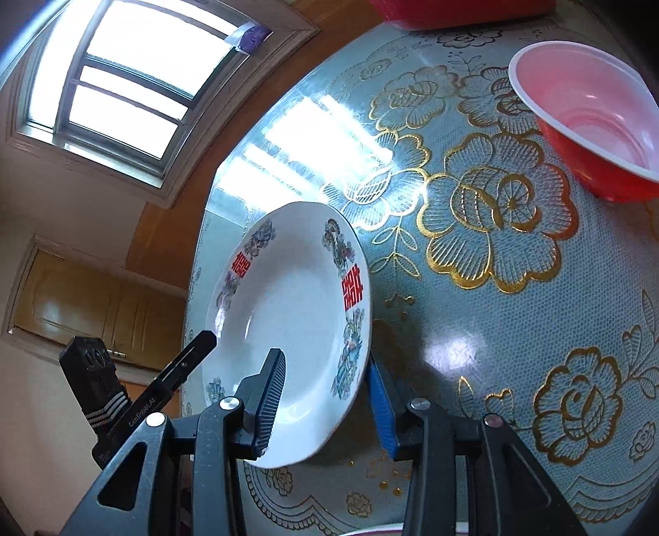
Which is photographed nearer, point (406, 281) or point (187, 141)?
point (406, 281)

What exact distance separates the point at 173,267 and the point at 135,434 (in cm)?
237.9

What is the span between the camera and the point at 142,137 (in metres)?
1.059

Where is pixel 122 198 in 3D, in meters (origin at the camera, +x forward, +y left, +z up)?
(1.256, 1.394, 0.617)

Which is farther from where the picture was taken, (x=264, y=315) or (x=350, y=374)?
(x=264, y=315)

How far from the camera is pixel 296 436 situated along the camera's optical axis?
137 millimetres

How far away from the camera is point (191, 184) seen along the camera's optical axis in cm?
131.0

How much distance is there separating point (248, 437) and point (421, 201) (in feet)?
0.542

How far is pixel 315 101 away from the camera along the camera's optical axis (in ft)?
1.094

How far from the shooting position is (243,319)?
0.238 m

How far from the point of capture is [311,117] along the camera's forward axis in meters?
0.318

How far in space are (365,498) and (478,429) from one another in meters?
0.105

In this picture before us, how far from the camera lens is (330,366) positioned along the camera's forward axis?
0.520 ft

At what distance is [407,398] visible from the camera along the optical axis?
83mm

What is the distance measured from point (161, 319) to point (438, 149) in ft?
8.662

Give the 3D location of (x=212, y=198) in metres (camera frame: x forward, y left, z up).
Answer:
(0.552, 0.273, 0.218)

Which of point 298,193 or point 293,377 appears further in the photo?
point 298,193

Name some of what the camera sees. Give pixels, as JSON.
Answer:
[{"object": "red bowl", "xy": [593, 123]}]
